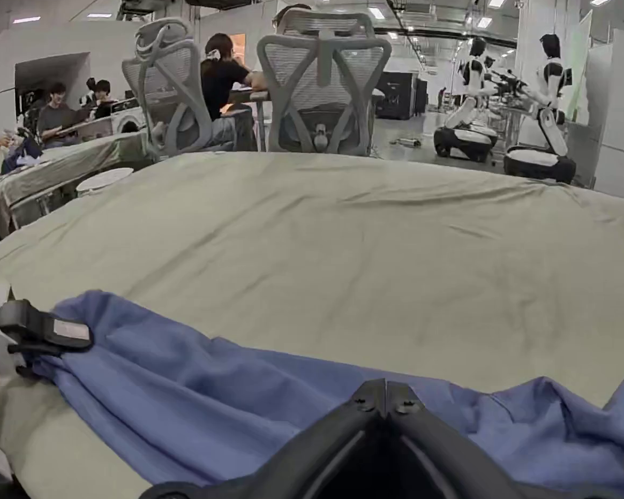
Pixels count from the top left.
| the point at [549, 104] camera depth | 1.91m |
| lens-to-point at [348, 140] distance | 1.30m |
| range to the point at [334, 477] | 0.06m |
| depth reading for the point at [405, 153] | 3.51m |
